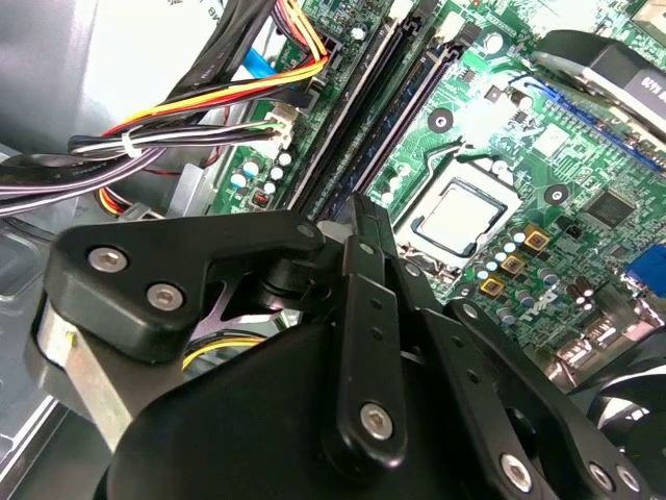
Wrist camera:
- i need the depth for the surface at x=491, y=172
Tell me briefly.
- About 0.207 m.
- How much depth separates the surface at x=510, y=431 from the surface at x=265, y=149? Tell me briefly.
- by 0.107 m
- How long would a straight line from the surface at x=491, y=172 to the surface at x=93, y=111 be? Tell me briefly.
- Looks like 0.214 m.
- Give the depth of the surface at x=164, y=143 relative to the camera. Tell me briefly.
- Around 0.155 m.
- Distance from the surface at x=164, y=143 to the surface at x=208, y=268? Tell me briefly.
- Estimated: 0.088 m.
